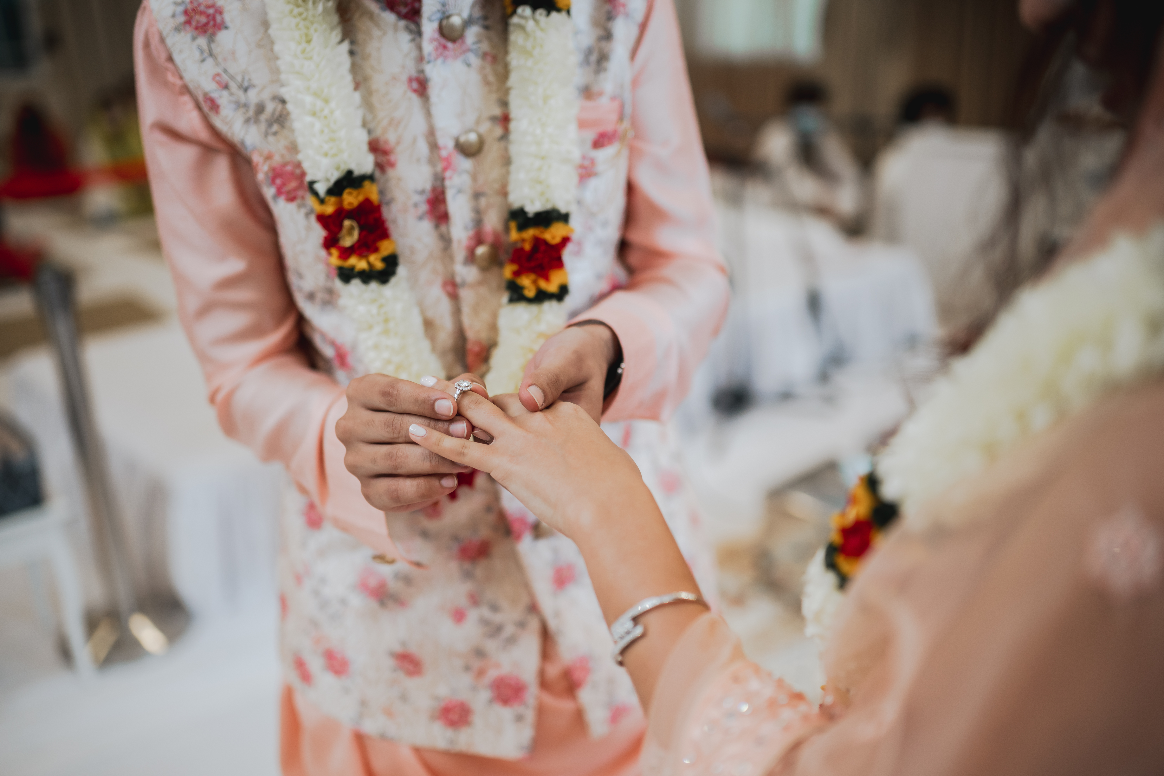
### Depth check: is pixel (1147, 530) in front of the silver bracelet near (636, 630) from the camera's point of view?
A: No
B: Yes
B

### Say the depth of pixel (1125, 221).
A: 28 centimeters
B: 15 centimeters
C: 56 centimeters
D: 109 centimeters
C

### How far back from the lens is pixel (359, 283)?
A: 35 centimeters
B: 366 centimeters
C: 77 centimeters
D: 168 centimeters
C

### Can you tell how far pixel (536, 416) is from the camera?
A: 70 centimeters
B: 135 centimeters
A

